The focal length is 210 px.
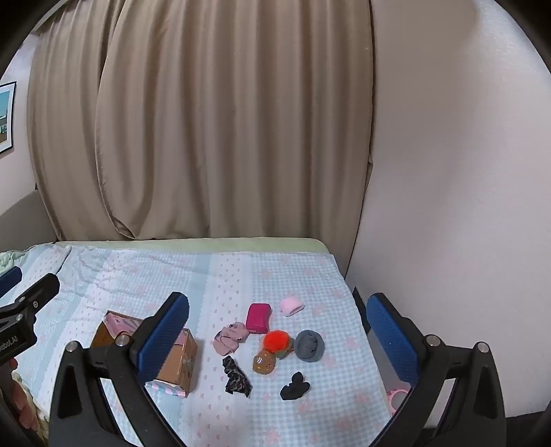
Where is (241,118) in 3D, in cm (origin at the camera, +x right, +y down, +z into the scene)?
(-14.8, -49.4, 79.9)

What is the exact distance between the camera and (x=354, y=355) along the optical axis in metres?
0.511

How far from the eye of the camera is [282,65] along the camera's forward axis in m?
0.680

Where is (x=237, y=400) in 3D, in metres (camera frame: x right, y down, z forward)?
(-0.097, 0.423, 0.404)

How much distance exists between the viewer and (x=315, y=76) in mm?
707

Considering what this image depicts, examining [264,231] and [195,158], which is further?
[264,231]

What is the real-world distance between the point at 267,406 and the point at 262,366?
115mm

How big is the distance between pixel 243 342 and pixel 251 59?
3.390 feet

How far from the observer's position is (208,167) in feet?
2.929

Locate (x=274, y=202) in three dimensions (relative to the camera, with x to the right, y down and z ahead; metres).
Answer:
(-0.007, -0.155, 1.027)

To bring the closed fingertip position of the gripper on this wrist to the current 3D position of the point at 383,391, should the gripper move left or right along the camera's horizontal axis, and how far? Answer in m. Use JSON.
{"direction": "right", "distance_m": 0.294}

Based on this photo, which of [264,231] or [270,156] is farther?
[264,231]

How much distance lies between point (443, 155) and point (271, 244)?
0.792 m

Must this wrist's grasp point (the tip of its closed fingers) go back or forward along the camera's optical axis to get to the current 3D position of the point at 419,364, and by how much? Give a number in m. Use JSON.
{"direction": "back", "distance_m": 0.074}

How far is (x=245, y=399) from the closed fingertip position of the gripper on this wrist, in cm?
48.3

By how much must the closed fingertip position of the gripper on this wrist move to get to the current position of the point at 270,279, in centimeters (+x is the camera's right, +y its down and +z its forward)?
(-2.1, 13.7, 66.4)

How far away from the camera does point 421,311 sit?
0.507 metres

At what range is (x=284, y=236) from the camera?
43.83 inches

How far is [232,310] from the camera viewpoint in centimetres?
66.1

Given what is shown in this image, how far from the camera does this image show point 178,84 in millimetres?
649

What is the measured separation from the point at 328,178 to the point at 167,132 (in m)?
0.756

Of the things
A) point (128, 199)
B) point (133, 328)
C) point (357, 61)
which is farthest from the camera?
point (128, 199)

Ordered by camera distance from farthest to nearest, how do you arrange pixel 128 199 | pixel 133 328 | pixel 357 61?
pixel 128 199 > pixel 357 61 > pixel 133 328

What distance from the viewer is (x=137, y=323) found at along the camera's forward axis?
19.39 inches

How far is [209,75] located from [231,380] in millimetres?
1059

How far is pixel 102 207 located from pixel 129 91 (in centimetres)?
62.7

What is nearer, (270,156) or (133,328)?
(133,328)
